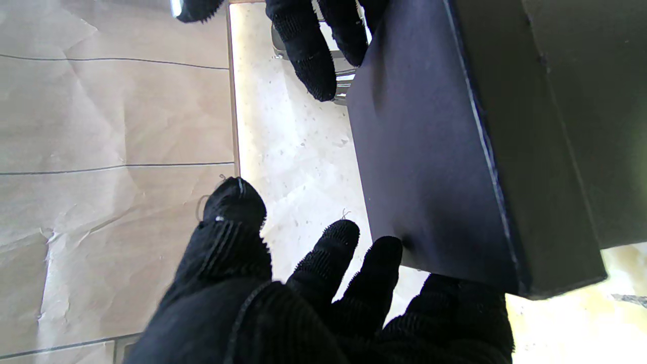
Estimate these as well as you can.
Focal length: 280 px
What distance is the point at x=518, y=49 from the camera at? 10.1 cm
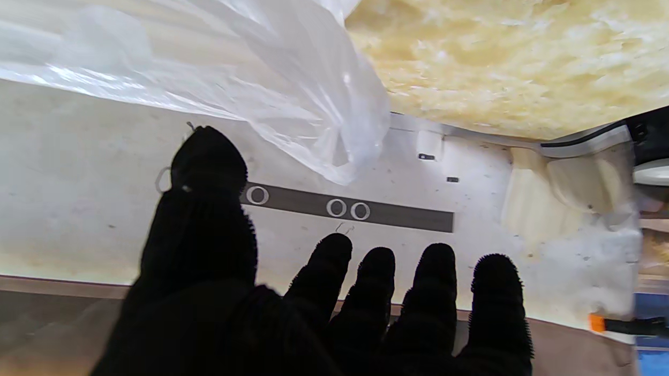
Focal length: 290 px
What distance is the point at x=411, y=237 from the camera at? 53.5 cm
